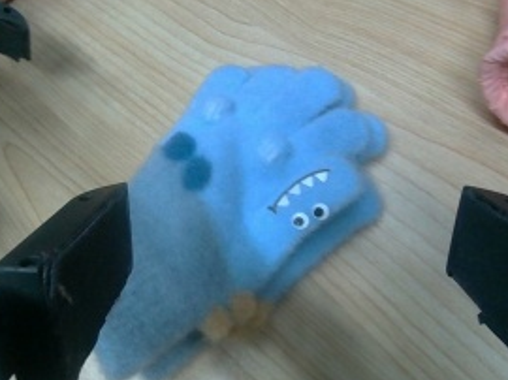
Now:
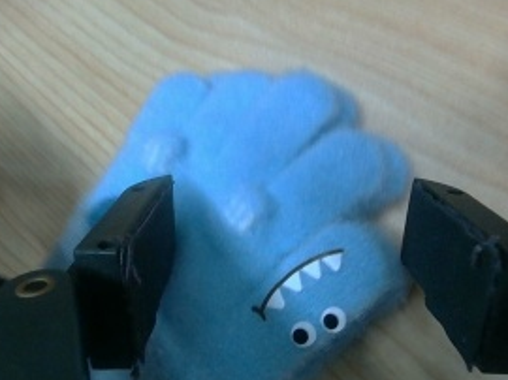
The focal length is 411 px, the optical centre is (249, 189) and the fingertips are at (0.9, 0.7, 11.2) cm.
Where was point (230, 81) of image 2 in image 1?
[265, 72]
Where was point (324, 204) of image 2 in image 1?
[327, 155]
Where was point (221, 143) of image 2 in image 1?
[258, 108]
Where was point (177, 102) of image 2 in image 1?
[226, 83]
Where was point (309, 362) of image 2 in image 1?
[304, 240]
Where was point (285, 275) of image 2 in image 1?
[290, 186]
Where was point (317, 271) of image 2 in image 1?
[310, 183]
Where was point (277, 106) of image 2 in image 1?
[295, 90]
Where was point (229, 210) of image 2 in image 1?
[261, 148]
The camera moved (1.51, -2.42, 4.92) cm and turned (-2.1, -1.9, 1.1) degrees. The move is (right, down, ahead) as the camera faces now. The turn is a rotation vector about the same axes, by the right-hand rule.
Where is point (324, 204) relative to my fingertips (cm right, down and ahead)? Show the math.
In image 1: (327, 155)
Lens distortion: small
With the camera's turn undone = (327, 155) rotated by (2.1, 1.9, -1.1) degrees = (341, 138)
Shift in y = 138 - 204 = -66 px
Pixels from centre = 138 - 189 = -51 px
Depth = (focal length × move down - pixels from centre × move ahead) / shift = (411 × (-2.42) - (-51) × 4.92) / (-66) = (-994.62 - (-250.92)) / (-66) = -743.7 / (-66) = 11.3 cm
Right of the camera = (x - centre x) × depth / focal length = (324 - 249) × 11.3 / 411 = 2.1 cm
Down from the camera = (y - centre y) × depth / focal length = (204 - 189) × 11.3 / 411 = 0.4 cm
Offset = (right, down, depth) - fingertips = (2.1, 0.4, 11.3) - (0.9, 0.7, 11.2) = (1.2, -0.3, 0.1) cm
If I closed now, would that point be between the fingertips? yes
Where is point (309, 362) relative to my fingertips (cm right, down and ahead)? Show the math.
In image 1: (304, 240)
Lens distortion: small
With the camera's turn undone = (304, 240) rotated by (2.1, 1.9, -1.1) degrees = (319, 224)
Shift in y = 224 - 362 = -138 px
Pixels from centre = 224 - 189 = 35 px
Depth = (focal length × move down - pixels from centre × move ahead) / shift = (411 × (-2.42) - 35 × 4.92) / (-138) = (-994.62 - 172.2) / (-138) = -1166.82 / (-138) = 8.5 cm
Right of the camera = (x - centre x) × depth / focal length = (309 - 249) × 8.5 / 411 = 1.2 cm
Down from the camera = (y - centre y) × depth / focal length = (362 - 189) × 8.5 / 411 = 3.6 cm
Offset = (right, down, depth) - fingertips = (1.2, 3.6, 8.5) - (0.9, 0.7, 11.2) = (0.3, 2.9, -2.7) cm
If I closed now, would that point be between the fingertips? no
